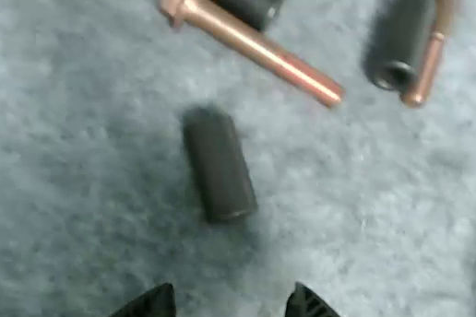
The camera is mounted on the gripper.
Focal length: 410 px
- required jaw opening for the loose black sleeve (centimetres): 1.8
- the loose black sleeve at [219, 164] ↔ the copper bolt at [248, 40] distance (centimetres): 4.7
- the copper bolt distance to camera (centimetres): 14.6
